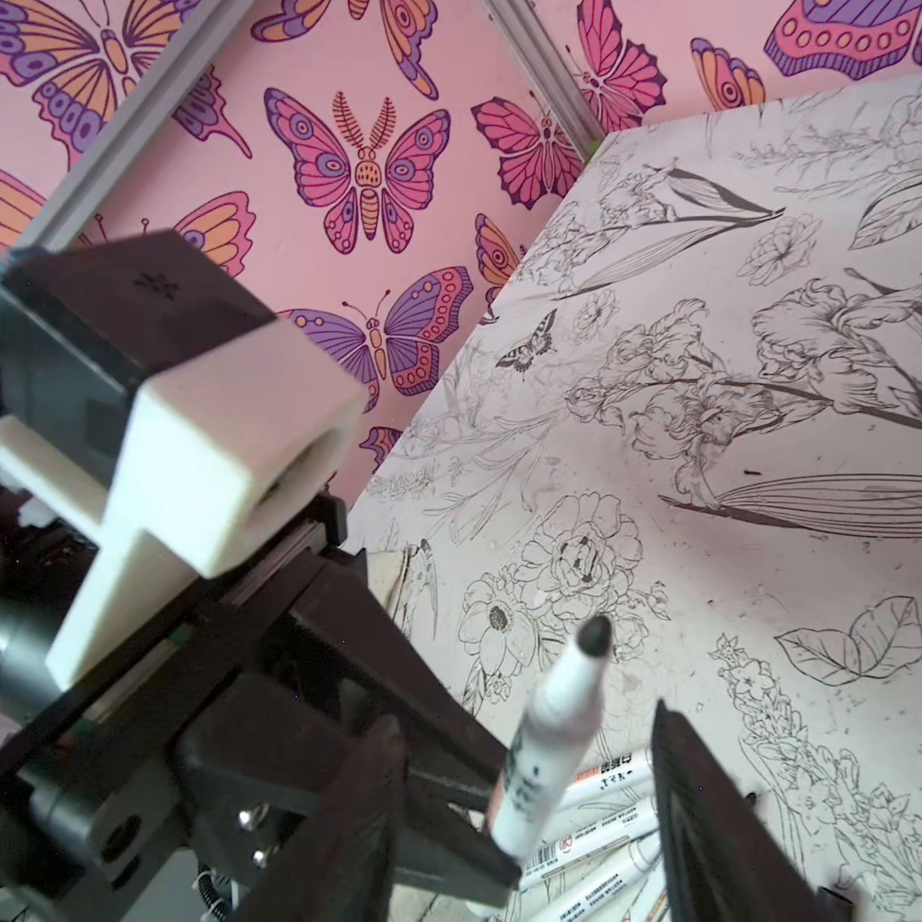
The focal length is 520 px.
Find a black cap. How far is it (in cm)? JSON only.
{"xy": [592, 638], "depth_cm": 8.7}
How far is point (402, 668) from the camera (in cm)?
13.2
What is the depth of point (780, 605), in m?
0.284
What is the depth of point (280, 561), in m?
0.149
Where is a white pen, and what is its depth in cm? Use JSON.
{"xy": [531, 811], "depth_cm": 10.9}
